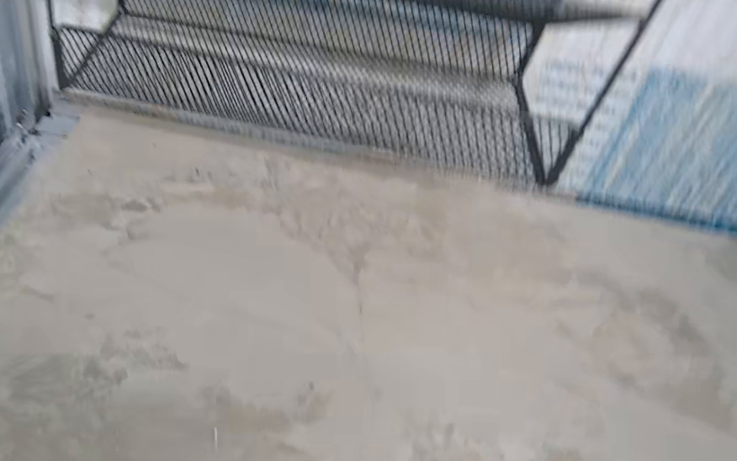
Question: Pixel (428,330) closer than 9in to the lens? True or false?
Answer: False.

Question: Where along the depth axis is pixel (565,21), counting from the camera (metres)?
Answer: 0.466m.

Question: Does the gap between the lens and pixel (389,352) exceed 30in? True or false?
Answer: False.

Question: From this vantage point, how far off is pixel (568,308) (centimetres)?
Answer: 43.9cm.

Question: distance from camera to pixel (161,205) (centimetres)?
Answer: 40.5cm.

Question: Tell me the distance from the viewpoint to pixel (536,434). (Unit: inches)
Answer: 14.2in.

